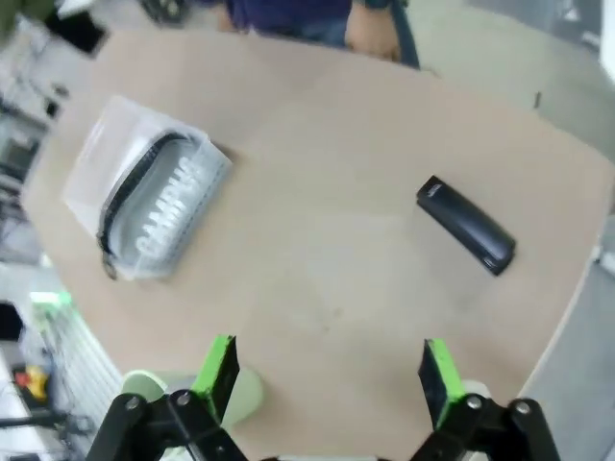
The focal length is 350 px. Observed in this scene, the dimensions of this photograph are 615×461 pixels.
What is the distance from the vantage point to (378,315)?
0.360 meters

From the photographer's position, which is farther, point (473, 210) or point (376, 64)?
point (376, 64)

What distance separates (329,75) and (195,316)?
382 mm

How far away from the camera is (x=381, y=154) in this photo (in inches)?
15.69

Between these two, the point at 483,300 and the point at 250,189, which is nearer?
the point at 483,300

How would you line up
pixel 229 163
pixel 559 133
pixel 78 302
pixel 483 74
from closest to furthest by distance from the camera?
pixel 559 133 → pixel 229 163 → pixel 78 302 → pixel 483 74

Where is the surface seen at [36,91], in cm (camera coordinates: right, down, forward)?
(-219.1, -118.1, 200.5)

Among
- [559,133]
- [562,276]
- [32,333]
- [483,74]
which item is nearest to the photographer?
[562,276]

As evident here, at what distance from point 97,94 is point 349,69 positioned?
2.147 ft

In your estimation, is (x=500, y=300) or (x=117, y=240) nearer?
(x=500, y=300)

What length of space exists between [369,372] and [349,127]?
293 millimetres

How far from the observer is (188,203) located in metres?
0.452

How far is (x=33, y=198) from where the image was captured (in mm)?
736

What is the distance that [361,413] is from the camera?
0.342 meters

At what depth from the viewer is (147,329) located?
476 mm

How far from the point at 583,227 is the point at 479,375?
0.198 meters

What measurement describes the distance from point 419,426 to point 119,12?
2963 mm

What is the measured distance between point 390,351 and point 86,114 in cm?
84.6

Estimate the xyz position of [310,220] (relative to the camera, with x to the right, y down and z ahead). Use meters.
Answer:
(0.003, -0.021, 0.413)

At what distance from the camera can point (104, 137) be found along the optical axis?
1.767 feet

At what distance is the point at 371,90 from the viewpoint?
423 millimetres

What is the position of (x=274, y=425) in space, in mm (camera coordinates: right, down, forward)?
(-40, 226, 373)

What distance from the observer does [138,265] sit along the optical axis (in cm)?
41.1
